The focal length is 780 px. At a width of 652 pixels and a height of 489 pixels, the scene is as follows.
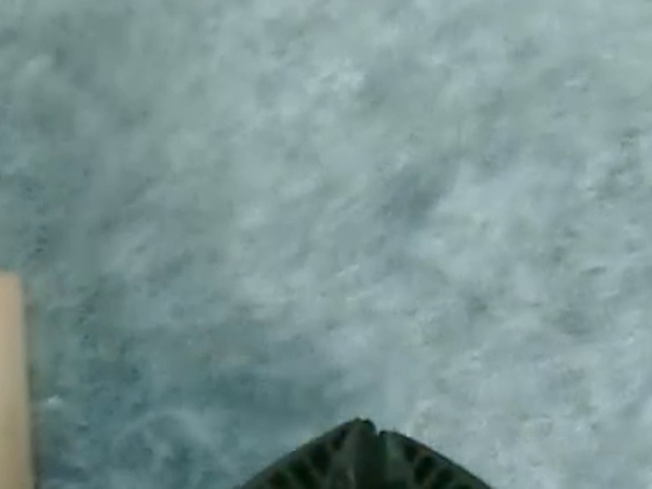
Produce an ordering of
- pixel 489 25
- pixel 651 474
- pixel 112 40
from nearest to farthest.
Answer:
pixel 651 474 → pixel 489 25 → pixel 112 40

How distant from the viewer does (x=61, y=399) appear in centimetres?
17.7

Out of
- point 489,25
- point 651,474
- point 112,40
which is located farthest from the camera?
point 112,40

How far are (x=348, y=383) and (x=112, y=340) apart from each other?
0.174ft

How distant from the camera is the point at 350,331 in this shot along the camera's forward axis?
161mm

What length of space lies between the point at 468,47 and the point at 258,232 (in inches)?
2.29

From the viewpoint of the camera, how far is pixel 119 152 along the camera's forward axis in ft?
0.595

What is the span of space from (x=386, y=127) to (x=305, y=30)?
1.11 inches

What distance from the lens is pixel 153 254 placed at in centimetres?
17.6

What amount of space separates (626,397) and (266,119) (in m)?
0.094

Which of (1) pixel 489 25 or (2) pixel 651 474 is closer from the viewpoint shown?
(2) pixel 651 474

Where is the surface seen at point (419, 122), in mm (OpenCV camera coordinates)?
(19, -25, 163)

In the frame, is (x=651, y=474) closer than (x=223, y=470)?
Yes

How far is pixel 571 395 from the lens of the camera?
0.484ft

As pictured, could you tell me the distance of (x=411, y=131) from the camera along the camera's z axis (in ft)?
0.536

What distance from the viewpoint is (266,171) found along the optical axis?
171mm

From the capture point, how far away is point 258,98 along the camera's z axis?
0.570 feet

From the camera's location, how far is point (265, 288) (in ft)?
0.550

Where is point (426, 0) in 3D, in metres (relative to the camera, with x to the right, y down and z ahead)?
(0.021, -0.051, 0.166)

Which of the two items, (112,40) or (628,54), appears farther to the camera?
(112,40)

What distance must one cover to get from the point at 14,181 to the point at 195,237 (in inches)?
1.77

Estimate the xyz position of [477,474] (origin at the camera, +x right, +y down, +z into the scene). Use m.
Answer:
(0.030, 0.045, 0.151)

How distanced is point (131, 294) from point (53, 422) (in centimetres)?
3.2
